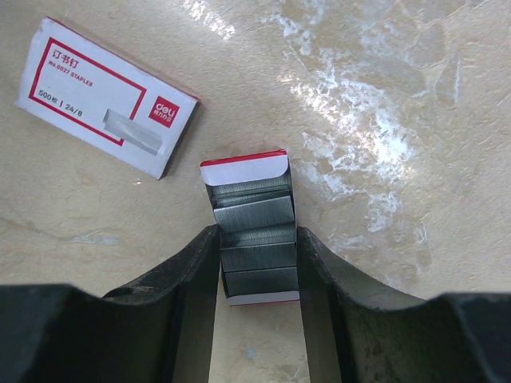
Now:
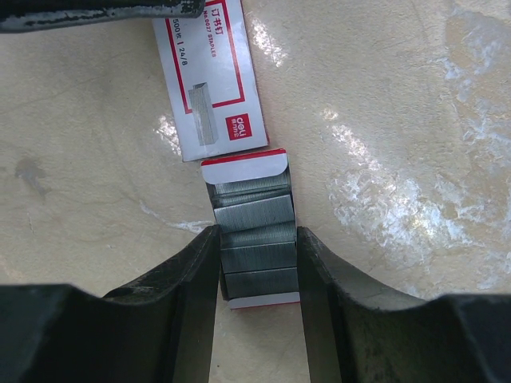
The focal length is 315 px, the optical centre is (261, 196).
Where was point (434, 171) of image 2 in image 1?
[299, 131]
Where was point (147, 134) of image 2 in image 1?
[12, 158]
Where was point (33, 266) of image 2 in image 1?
out of view
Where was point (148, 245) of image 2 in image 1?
[51, 265]
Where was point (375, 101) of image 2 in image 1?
[223, 74]
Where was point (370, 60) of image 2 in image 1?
[205, 33]
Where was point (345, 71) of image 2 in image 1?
[184, 50]
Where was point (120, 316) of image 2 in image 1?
on the gripper
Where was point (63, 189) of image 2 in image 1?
out of view
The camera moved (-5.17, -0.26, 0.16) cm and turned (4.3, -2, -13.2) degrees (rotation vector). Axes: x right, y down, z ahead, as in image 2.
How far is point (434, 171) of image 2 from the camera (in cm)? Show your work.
Match in image 1: (299, 131)
Lens distortion: small
Without the rotation = (299, 131) rotated by (-4.3, 2, 13.2) degrees = (321, 166)
Shift in x = 321 - 434 = -113 px
Pixels from centre = 321 - 261 = 60 px
Depth = (focal length × move right - pixels from centre × move ahead) / shift = (315 × (-5.17) - 60 × 0.16) / (-113) = (-1628.55 - 9.6) / (-113) = -1638.15 / (-113) = 14.5 cm
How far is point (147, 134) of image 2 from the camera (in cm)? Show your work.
Match in image 1: (12, 158)
Lens distortion: small
Without the rotation = (12, 158) rotated by (-4.3, 2, 13.2) degrees = (44, 130)
Shift in x = 44 - 147 = -103 px
Pixels from centre = 44 - 261 = -217 px
Depth = (focal length × move right - pixels from centre × move ahead) / shift = (315 × (-5.17) - (-217) × 0.16) / (-103) = (-1628.55 - (-34.72)) / (-103) = -1593.83 / (-103) = 15.5 cm
